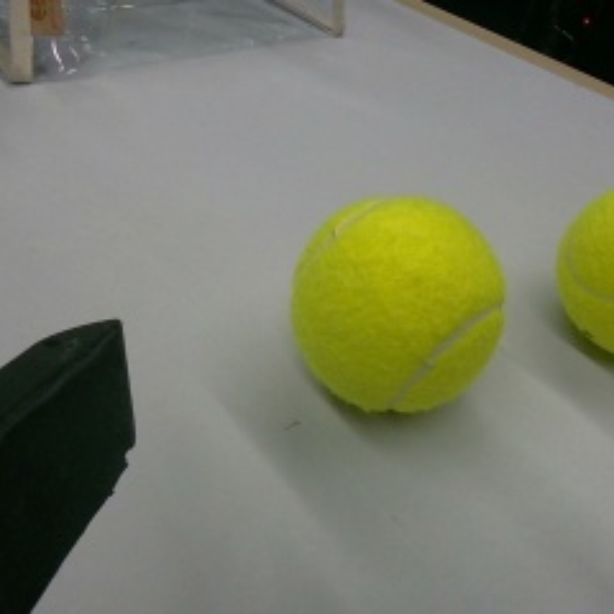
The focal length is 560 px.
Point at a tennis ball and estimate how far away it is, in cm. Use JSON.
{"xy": [400, 277], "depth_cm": 14.4}
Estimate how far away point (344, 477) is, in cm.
16.7
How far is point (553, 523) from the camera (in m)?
0.166
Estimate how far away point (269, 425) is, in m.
0.177
